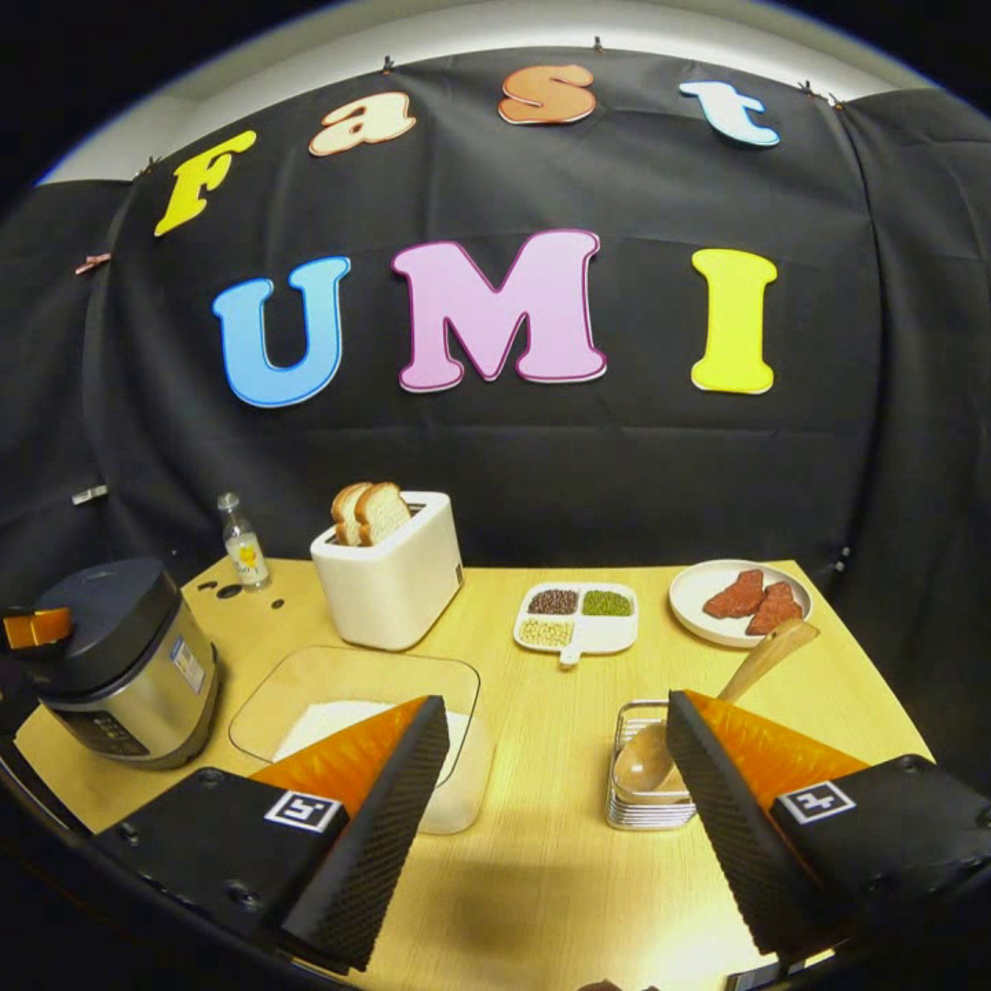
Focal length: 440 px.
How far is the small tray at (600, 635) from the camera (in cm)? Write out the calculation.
Real span ≈ 15.9 cm
Edge pixels: (515, 623), (638, 626)
Span in pixels = √((638 − 515)² + (626 − 623)²) = 123 px
Depth = focal length × real span / span in pixels = 440 × 15.9 / 123 = 56.9 cm
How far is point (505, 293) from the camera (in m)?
0.653
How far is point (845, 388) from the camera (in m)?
0.706
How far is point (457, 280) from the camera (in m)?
0.641
